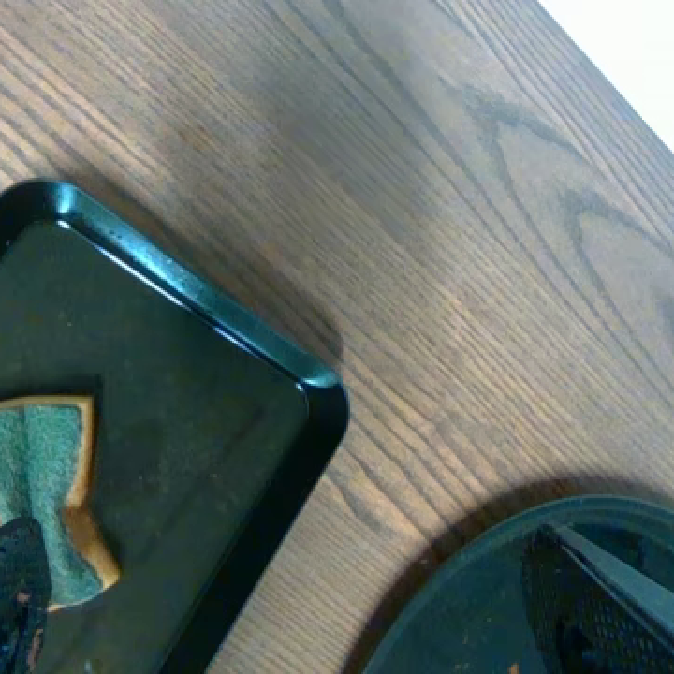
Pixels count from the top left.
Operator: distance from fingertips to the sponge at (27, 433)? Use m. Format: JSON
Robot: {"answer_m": 0.196}
